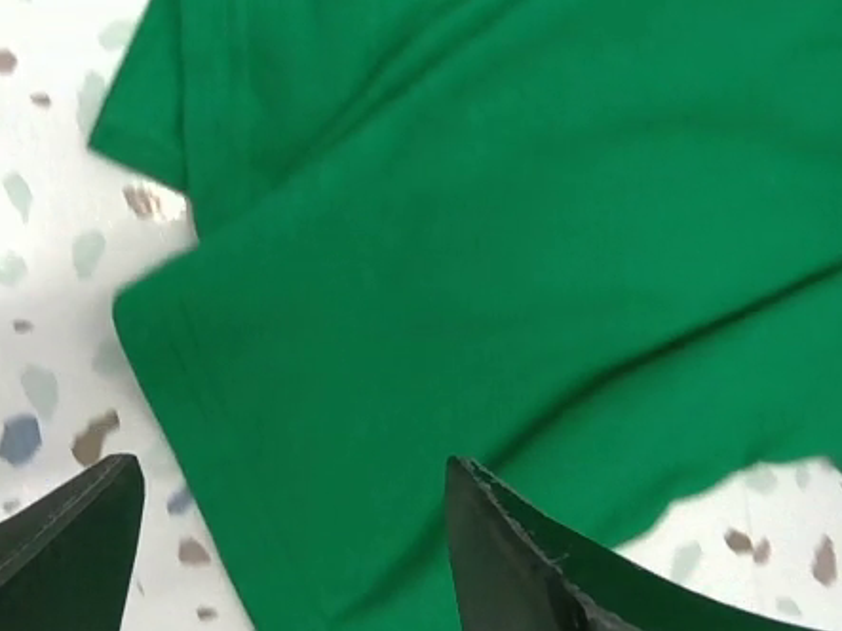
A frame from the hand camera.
would 20 cm of forward travel leave the gripper short of the green cloth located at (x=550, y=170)
A) Yes
B) No
Answer: B) No
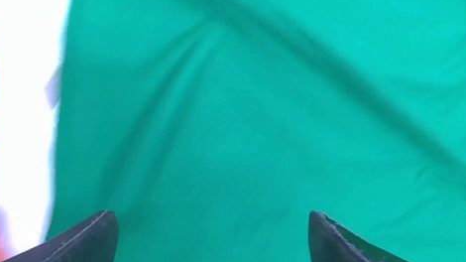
would 20 cm of forward travel leave the gripper short of the green cloth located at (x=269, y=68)
A) No
B) Yes
Answer: A) No
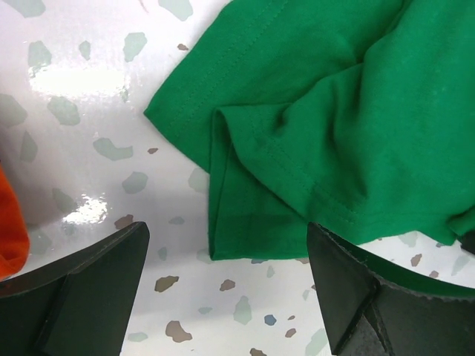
would 10 cm of forward travel leave the gripper short of the green cloth located at (x=323, y=111)
A) No
B) Yes
Answer: A) No
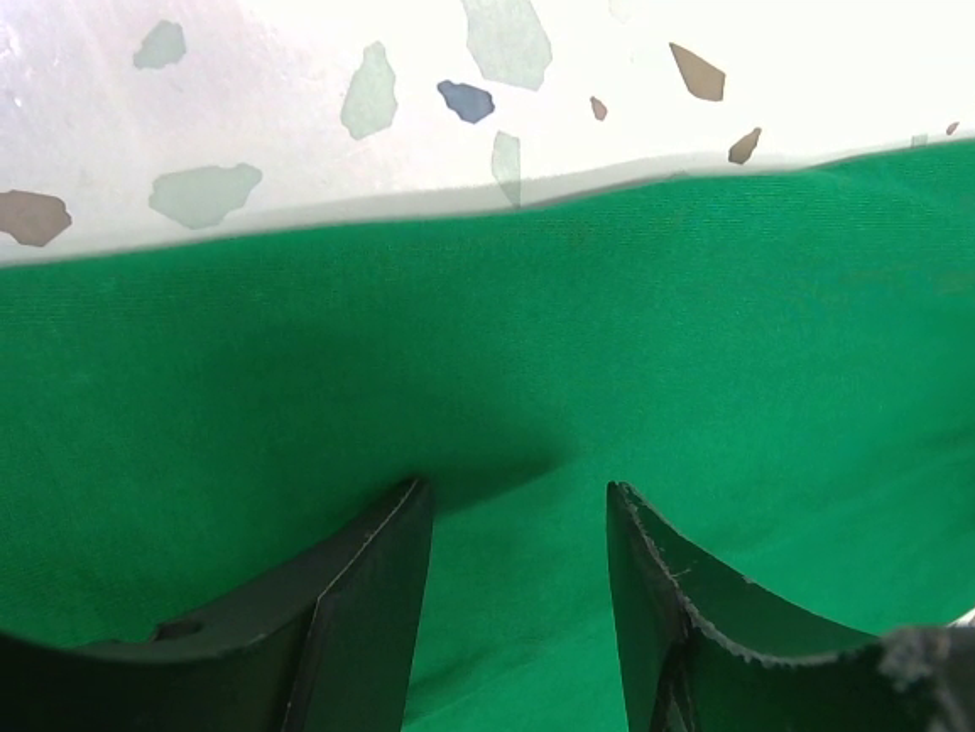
would 7 cm of forward travel leave the gripper short of the green cloth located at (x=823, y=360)
A) Yes
B) No
Answer: B) No
